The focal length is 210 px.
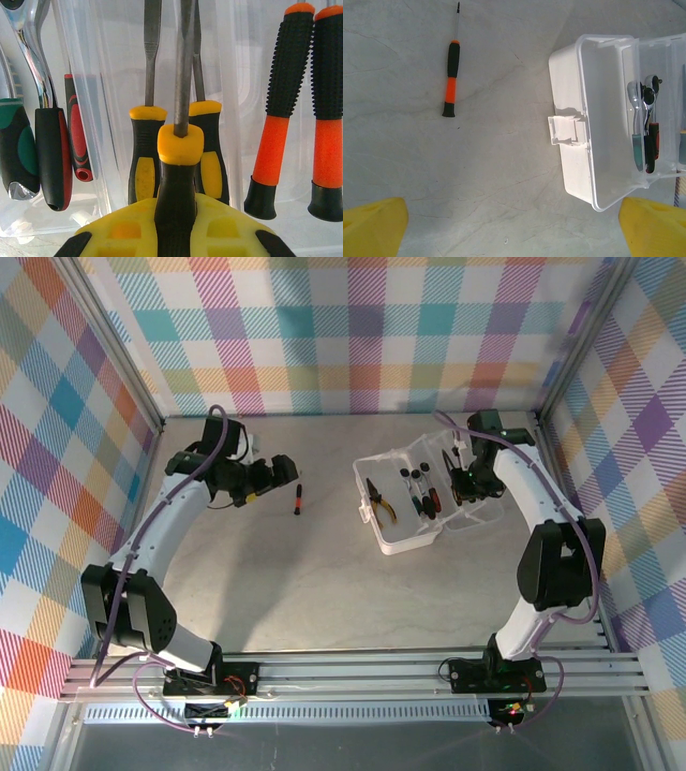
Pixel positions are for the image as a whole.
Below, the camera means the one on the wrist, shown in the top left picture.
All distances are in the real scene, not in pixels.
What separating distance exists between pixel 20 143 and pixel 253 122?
19.7 centimetres

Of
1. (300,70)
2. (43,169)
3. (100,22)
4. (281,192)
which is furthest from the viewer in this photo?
(281,192)

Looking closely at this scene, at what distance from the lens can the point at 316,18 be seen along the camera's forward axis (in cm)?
8.9

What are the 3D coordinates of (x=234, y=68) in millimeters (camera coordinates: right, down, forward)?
(63, -59, 203)

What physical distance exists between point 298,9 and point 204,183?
0.293 feet

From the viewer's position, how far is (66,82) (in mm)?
121

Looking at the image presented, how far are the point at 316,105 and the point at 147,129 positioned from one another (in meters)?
0.08

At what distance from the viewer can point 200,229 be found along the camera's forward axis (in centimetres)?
6.4

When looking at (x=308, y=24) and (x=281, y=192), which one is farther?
(x=281, y=192)

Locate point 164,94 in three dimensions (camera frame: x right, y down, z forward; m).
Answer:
(-0.004, -0.035, 0.210)

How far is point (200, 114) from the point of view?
11.3 cm

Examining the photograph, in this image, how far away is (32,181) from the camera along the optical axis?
0.436 ft

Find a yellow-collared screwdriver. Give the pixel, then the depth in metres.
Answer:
[179,145], 0.071 metres

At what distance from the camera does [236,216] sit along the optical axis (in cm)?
7.1

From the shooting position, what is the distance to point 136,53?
0.658 ft

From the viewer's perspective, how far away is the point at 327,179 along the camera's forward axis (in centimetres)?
9.8

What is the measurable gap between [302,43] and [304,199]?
0.679 feet

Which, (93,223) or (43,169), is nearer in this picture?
(93,223)
